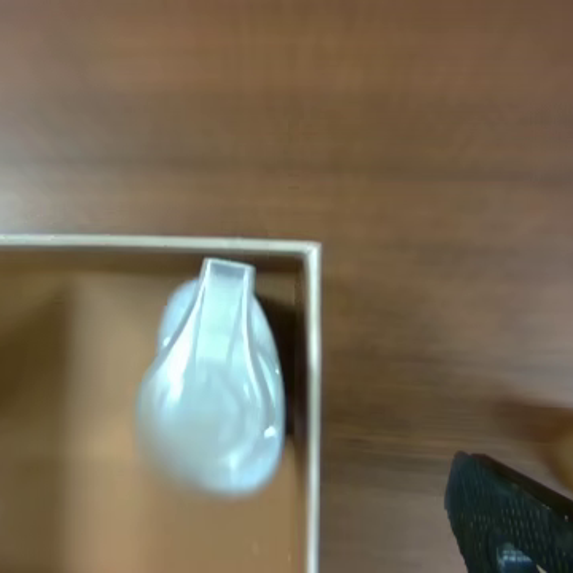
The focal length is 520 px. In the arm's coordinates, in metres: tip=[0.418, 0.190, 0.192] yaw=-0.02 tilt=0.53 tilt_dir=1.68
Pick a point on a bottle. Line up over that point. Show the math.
Bottle: pixel (212, 392)
Going straight down, the gripper lands at: (225, 433)
Offset right in the picture ≈ -0.002 m
Offset up in the picture ≈ 0.011 m
Picture right, in the arm's axes = (cos(yaw), sin(yaw)) = (cos(-0.02), sin(-0.02)) = (1.000, -0.020)
Picture up, in the arm's axes = (-sin(yaw), cos(yaw)) = (0.020, 1.000)
Move = offset right · picture right + offset up · picture up = -0.002 · (1.000, -0.020) + 0.011 · (0.020, 1.000) = (-0.002, 0.011) m
Goal = tip + move = (0.418, 0.190) + (-0.002, 0.011) = (0.416, 0.201) m
Distance to move = √((-0.002)² + 0.011²) = 0.011 m
Lined up already (within 0.02 m)? 0.011 < 0.02, so yes
